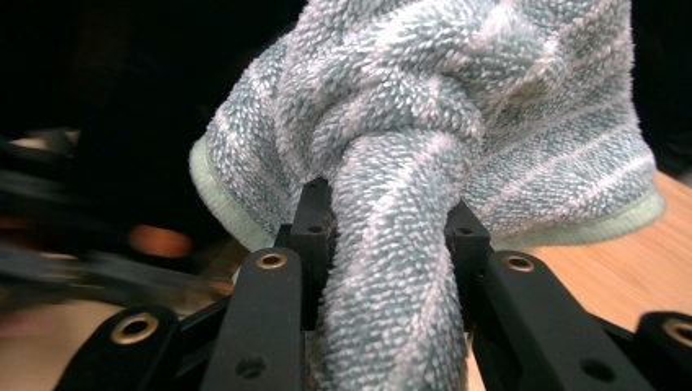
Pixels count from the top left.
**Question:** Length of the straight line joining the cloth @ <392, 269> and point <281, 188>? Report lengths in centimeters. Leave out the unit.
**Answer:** 6.0

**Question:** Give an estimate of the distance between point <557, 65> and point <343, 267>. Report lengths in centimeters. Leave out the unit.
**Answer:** 7.2

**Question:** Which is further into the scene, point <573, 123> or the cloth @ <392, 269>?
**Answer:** point <573, 123>

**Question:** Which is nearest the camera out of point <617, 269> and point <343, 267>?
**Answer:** point <343, 267>

